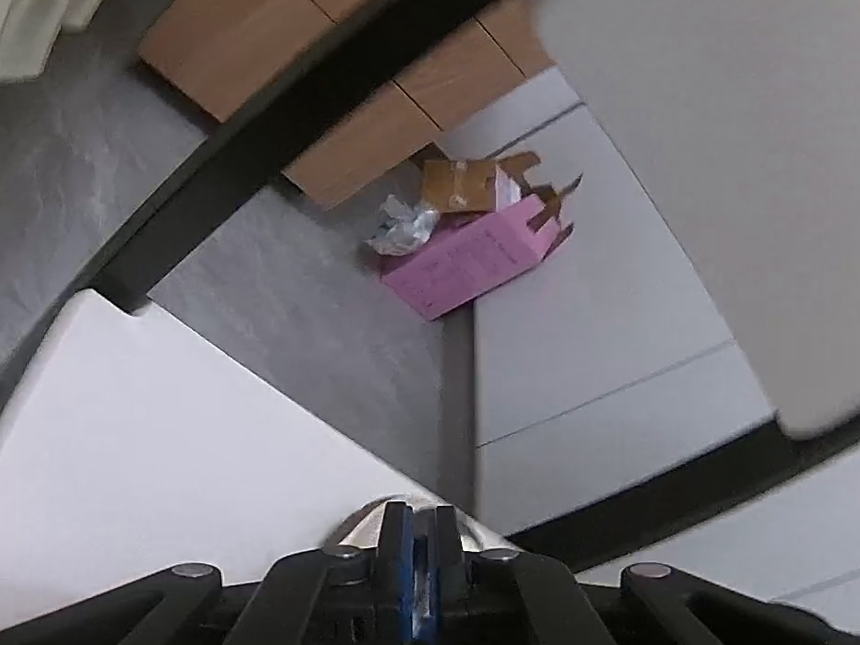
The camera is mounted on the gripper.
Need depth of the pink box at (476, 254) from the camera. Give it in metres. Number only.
1.142

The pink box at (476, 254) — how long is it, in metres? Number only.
0.322

